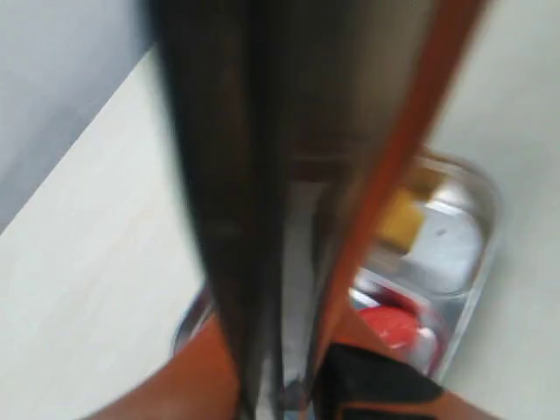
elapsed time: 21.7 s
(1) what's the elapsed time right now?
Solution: The elapsed time is 21.7 s.
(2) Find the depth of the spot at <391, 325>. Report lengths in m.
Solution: 0.273
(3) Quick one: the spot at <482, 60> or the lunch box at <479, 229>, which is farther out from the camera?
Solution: spot at <482, 60>
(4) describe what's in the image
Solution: A blurry close-up of a dark and orange gripper over a shiny metal divided tray holding a yellow item and a red item on a pale surface.
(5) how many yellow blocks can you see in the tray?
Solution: There is one yellow block-like item visible.
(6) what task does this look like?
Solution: Probably picking or placing items in a container
